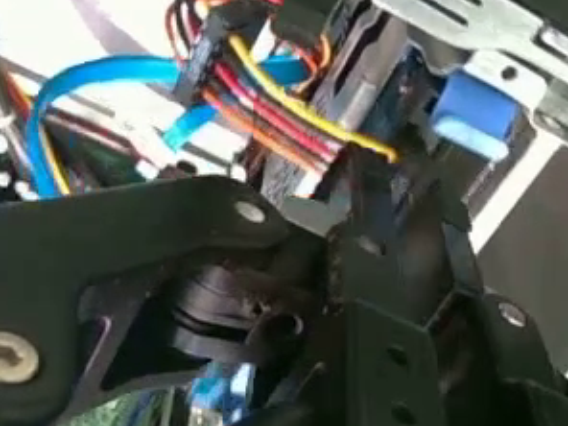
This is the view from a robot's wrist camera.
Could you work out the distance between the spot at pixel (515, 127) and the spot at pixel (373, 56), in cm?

3.7

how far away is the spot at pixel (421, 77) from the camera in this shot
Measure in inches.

6.4

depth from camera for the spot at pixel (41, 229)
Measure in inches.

3.5

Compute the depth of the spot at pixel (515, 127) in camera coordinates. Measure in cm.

16.3

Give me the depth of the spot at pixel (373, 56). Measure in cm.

17.6

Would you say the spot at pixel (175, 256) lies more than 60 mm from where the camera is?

Yep.

